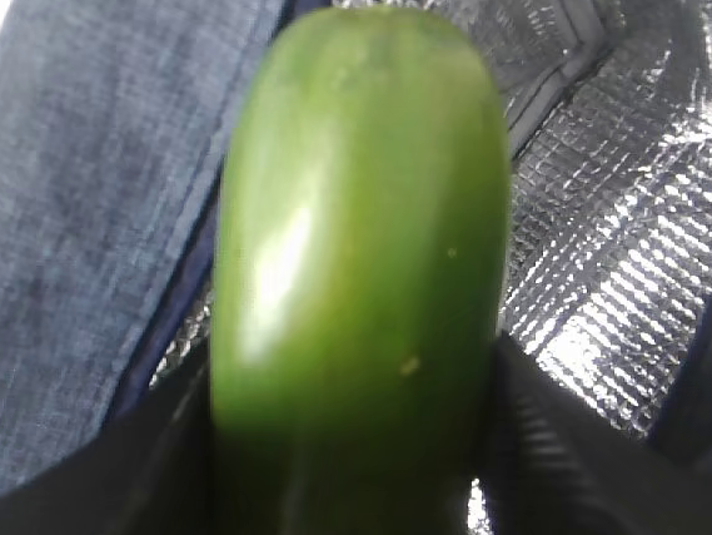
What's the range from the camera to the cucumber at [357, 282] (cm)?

about 8.0 cm

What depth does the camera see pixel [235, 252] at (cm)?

about 8.6 cm

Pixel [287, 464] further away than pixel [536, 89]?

no

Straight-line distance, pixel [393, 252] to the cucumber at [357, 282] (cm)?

about 0.6 cm

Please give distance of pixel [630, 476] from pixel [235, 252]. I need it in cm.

about 5.7 cm

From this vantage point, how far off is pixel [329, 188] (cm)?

about 7.8 cm

